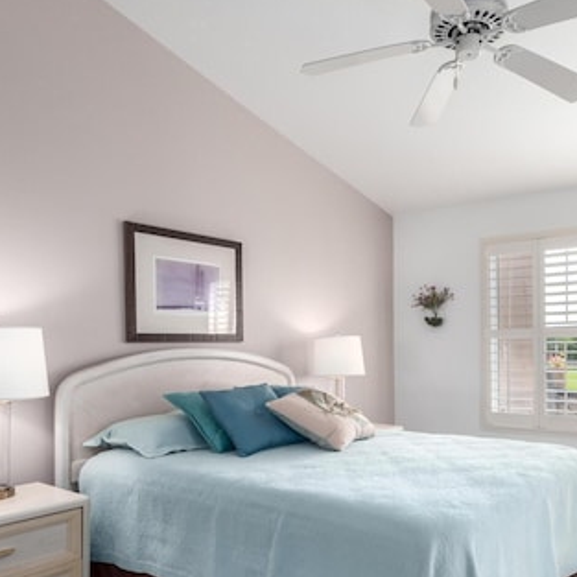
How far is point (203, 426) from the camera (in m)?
3.00
